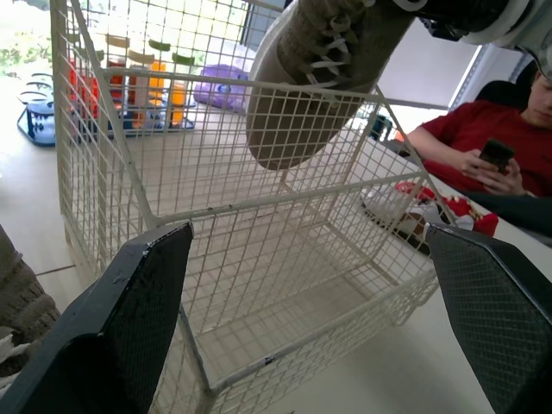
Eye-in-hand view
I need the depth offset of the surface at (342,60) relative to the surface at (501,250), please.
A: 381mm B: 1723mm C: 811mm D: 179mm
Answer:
D
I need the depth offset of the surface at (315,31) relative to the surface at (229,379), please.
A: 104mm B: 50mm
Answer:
A
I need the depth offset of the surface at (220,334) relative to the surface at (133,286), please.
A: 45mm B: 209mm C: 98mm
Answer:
B
